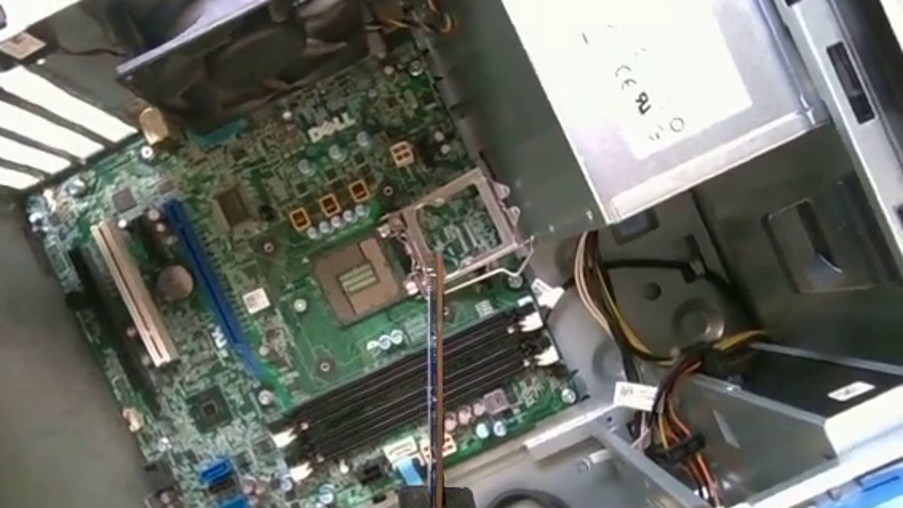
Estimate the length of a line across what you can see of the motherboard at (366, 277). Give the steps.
Physical size: about 24.8 cm
Opposite edges: (111, 384), (517, 215)
Size in the image = sqrt((517 - 111)^2 + (384 - 215)^2) = 440 px
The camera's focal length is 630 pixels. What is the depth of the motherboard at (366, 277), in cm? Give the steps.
Distance from the camera = focal length * physical size / size in the image = 630 * 24.8 / 440 = 35.5 cm
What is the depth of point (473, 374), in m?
0.353
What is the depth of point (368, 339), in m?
0.360
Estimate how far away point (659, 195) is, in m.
0.212
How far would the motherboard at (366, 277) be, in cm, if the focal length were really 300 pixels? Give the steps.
Distance from the camera = focal length * physical size / size in the image = 300 * 24.8 / 440 = 16.9 cm
